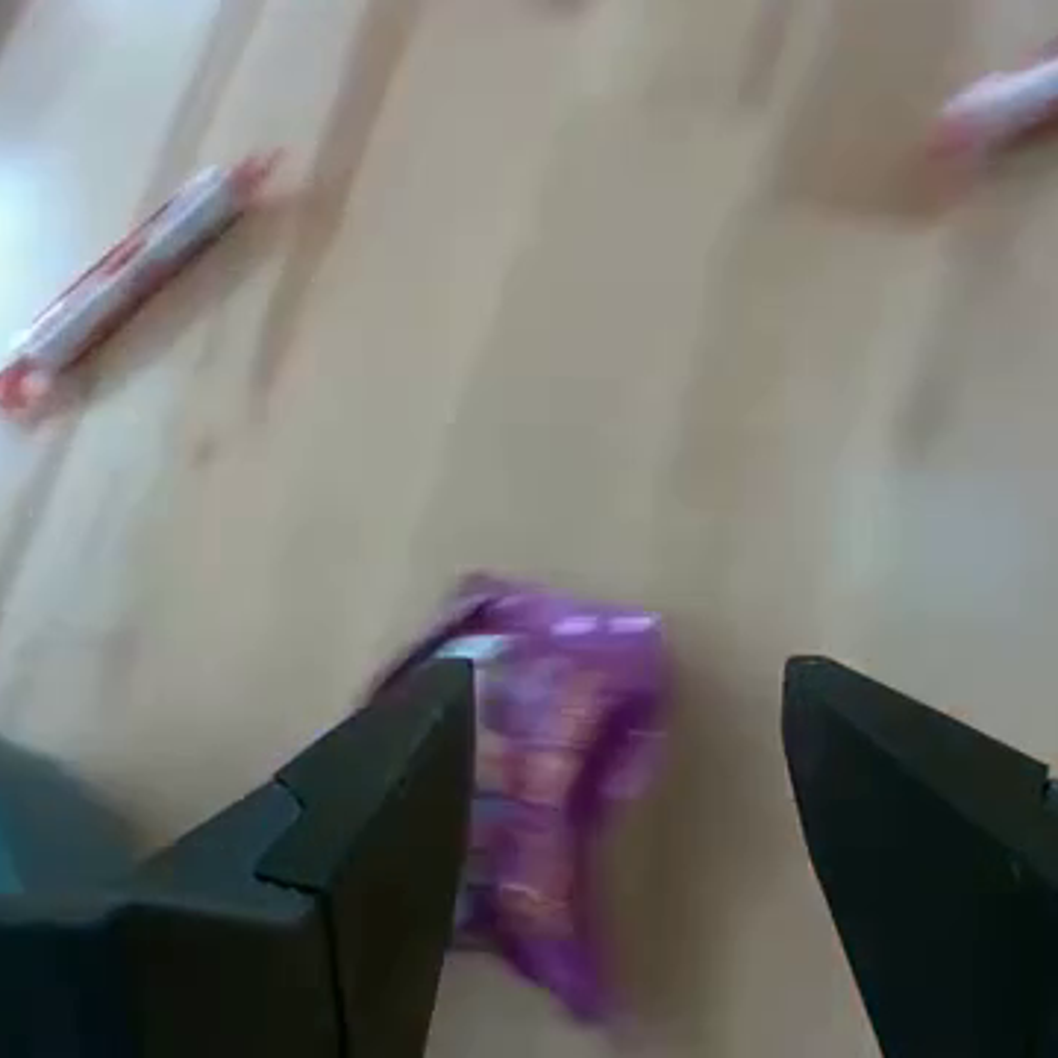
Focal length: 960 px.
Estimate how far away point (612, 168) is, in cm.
21.9
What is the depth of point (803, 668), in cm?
10.3
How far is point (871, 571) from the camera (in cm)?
18.6
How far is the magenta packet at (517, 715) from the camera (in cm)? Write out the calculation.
Real span ~ 6.8 cm
Opposite edges: (473, 949), (542, 588)
Span in the image = sqrt((542 - 473)**2 + (949 - 588)**2) = 368 px
Depth = focal length * real span / span in the image = 960 * 6.8 / 368 = 17.7 cm
